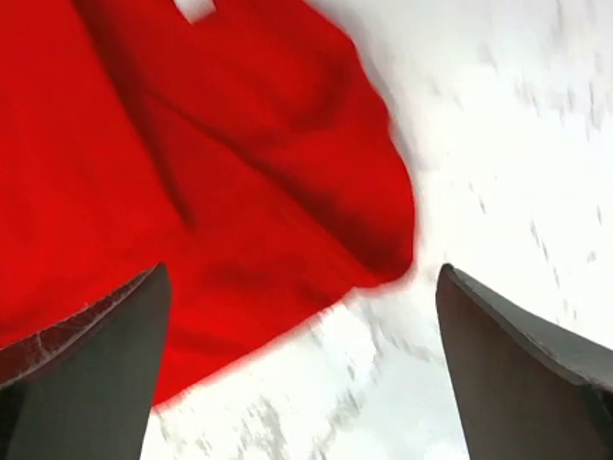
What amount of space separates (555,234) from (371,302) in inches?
3.40

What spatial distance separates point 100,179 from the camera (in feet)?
0.841

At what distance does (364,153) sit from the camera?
0.229m

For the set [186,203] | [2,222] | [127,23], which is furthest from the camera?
[2,222]

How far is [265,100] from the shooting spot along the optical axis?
229 millimetres

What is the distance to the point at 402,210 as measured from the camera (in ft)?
0.776

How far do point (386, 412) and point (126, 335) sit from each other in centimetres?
19.8

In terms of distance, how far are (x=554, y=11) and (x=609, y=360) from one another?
0.530ft

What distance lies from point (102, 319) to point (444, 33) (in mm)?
168

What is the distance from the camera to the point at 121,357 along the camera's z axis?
0.368 feet

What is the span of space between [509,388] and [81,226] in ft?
0.740

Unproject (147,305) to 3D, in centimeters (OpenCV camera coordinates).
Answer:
(-3.7, 1.7, 12.8)

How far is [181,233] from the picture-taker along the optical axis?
25.9 centimetres

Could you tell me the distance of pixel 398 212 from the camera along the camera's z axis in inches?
9.32

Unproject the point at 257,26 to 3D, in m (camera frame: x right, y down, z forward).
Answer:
(-0.020, -0.082, 0.219)

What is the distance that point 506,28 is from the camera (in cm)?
20.7

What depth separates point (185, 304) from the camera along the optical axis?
0.895 feet

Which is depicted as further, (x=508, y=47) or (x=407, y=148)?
(x=407, y=148)

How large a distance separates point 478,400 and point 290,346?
168mm

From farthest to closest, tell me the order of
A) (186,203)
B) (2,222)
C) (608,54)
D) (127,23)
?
(2,222)
(186,203)
(127,23)
(608,54)

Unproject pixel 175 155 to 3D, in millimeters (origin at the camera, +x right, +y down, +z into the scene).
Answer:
(-59, -33, 245)

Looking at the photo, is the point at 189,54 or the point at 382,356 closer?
the point at 189,54

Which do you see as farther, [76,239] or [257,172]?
[76,239]
